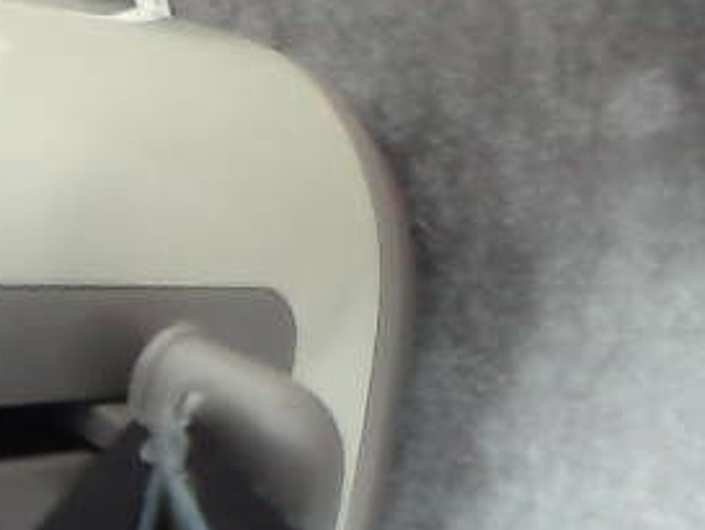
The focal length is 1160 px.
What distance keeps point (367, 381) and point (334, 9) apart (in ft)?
0.248

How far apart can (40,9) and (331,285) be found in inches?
2.28

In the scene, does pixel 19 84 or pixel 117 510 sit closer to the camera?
pixel 117 510

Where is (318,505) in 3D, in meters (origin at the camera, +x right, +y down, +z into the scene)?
(-0.004, 0.028, 0.139)

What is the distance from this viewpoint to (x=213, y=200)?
0.156m

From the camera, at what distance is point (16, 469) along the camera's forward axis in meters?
0.132

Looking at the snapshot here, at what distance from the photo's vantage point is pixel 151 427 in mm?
127

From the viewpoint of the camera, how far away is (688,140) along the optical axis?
0.179m

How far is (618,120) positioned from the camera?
0.607 feet

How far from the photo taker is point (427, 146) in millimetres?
206

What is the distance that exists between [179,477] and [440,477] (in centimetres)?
10.0

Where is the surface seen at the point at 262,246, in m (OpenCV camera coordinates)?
(-0.012, -0.002, 0.161)

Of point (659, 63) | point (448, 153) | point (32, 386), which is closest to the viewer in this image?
point (32, 386)

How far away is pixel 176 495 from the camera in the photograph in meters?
0.110

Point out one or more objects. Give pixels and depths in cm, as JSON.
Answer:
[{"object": "button", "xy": [220, 402], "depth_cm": 13.8}]

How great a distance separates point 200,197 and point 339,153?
35 mm

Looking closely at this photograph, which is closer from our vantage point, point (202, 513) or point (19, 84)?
point (202, 513)

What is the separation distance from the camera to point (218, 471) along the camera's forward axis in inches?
4.52
